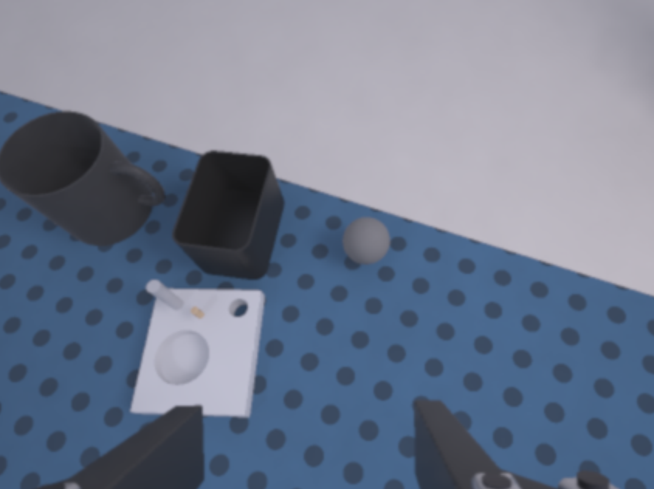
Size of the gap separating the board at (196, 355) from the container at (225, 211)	16 mm
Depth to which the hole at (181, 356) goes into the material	12 mm
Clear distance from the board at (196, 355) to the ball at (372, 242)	84 mm
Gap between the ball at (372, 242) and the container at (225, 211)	69 mm
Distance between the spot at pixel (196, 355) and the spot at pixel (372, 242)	183 mm
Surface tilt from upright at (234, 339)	90 degrees
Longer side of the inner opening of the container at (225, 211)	94 mm
